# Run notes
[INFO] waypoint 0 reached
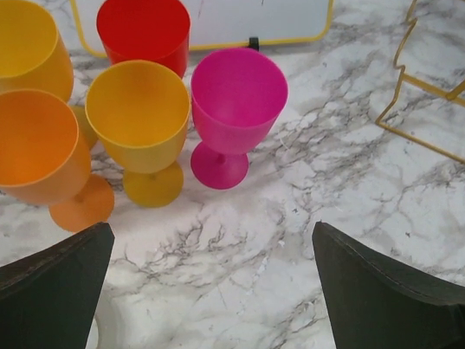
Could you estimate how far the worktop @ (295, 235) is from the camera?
About 42.3 cm

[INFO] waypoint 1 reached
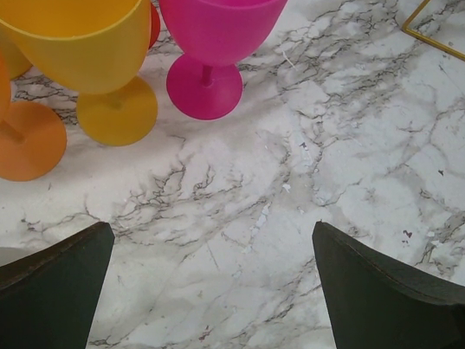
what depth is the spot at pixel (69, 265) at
About 10.7 cm

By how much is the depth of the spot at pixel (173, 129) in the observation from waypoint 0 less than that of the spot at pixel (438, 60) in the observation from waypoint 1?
6.0 cm

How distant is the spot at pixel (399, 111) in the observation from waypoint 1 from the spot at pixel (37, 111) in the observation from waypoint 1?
About 36.4 cm

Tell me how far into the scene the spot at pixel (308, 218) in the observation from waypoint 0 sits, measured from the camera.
About 43.3 cm

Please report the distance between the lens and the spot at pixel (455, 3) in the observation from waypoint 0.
About 62.5 cm

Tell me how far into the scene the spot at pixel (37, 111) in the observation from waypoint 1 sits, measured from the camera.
About 30.9 cm

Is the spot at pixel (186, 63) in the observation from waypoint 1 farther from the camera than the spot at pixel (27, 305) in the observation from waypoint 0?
Yes

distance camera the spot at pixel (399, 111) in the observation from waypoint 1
About 36.9 cm

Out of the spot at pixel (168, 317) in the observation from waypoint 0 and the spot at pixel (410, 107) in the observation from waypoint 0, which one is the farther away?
The spot at pixel (410, 107) in the observation from waypoint 0

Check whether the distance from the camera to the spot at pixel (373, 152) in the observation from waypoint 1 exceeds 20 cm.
Yes

